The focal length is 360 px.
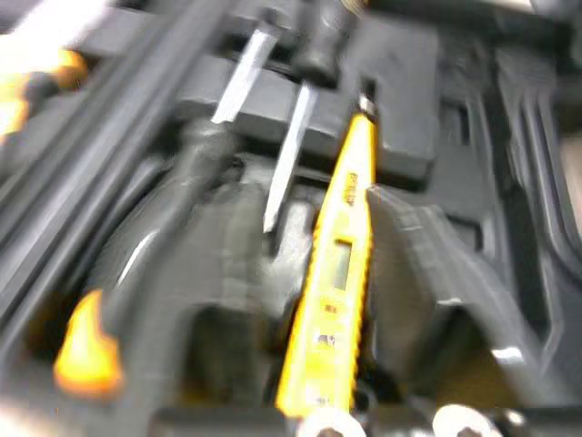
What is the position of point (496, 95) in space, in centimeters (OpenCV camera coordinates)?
(9.9, -6.0, 17.2)

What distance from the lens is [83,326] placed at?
0.066 meters

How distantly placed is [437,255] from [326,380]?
0.138 feet

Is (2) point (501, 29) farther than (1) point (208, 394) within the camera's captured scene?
Yes

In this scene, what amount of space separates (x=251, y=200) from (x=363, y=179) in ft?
0.152

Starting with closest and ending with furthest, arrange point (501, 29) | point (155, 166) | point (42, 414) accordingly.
1. point (42, 414)
2. point (155, 166)
3. point (501, 29)

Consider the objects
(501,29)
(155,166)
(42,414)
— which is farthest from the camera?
(501,29)

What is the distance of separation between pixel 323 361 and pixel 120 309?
4.8 cm

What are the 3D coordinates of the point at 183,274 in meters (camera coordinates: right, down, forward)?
(-0.019, 0.010, 0.063)

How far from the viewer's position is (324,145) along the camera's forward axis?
132 mm

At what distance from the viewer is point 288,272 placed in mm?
104

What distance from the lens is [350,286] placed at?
9.7 centimetres

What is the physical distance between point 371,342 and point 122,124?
0.106 m

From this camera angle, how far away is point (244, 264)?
0.065 metres

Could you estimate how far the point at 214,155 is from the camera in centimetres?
10.6

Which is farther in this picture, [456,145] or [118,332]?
[456,145]

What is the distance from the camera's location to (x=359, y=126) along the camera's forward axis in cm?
13.9

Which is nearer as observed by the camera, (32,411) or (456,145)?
(32,411)

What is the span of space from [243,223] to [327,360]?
0.132 feet

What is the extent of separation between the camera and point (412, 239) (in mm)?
67

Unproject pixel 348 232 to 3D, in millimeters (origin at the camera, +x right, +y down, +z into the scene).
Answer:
(17, 4, 105)

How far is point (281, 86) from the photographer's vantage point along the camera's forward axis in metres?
0.144
